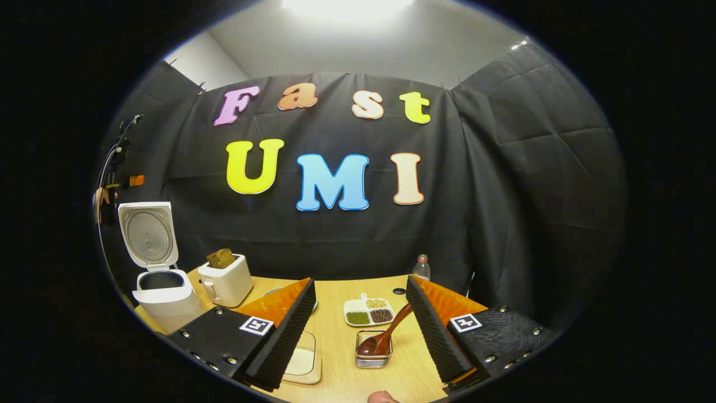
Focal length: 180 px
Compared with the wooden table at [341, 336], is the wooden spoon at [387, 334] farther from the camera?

No

